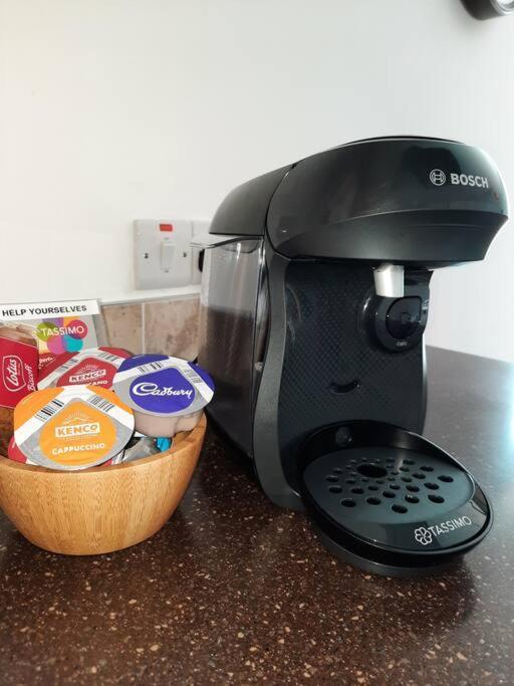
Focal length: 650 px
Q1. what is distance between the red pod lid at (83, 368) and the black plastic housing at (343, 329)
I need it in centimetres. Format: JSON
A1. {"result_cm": 17.6}

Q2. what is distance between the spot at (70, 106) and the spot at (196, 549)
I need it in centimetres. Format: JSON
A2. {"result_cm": 37.2}

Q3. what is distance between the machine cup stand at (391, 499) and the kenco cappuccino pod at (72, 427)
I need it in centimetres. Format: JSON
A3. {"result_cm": 19.4}

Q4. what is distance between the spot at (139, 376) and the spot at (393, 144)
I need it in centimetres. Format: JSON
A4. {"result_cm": 20.0}

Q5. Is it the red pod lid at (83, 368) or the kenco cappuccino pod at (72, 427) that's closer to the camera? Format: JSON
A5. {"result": "kenco cappuccino pod"}

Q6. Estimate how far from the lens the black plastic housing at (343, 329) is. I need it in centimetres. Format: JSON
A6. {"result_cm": 44.6}

